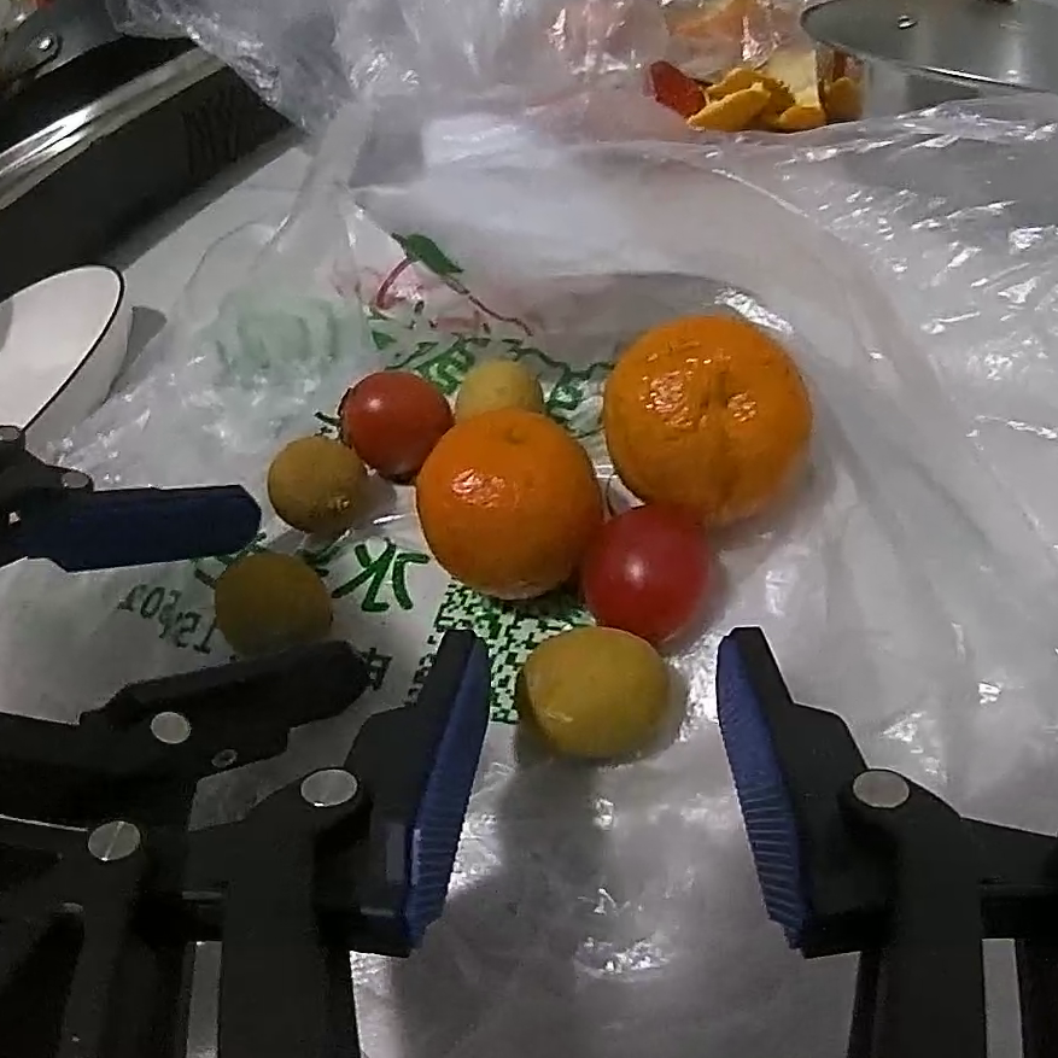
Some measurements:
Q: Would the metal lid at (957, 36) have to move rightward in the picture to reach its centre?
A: no
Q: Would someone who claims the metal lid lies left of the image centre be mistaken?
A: yes
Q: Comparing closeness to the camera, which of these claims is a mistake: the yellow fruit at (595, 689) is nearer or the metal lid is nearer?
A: the metal lid is nearer
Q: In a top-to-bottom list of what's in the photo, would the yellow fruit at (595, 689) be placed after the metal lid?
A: yes
